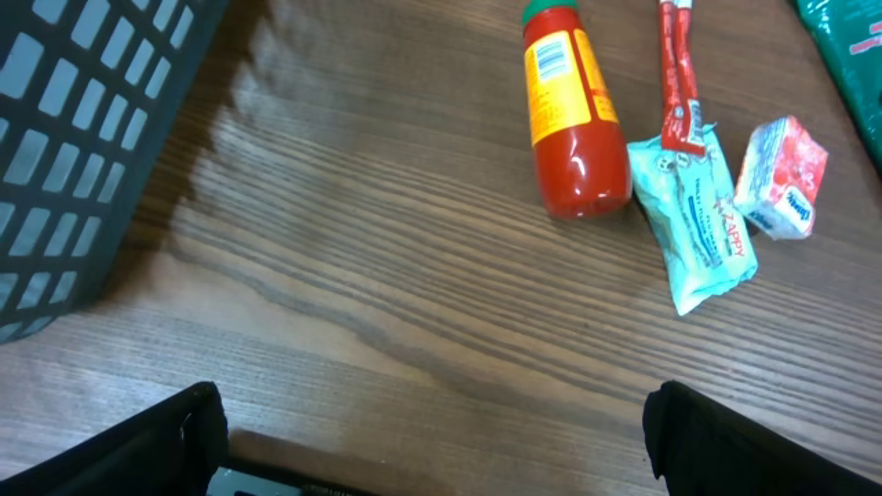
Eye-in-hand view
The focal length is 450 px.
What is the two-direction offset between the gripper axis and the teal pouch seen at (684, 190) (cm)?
The gripper should go 17.1 centimetres to the right and 2.8 centimetres down.

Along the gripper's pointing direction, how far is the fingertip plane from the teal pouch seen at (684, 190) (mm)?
About 228 millimetres along the axis.

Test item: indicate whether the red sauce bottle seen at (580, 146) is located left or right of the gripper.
Hmm, right.

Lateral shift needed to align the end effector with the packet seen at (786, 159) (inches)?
Just about 9.4 inches to the right.

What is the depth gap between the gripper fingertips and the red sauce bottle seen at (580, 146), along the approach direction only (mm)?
It's 213 millimetres.

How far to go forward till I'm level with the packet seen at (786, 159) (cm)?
I'd say 23.2 centimetres.

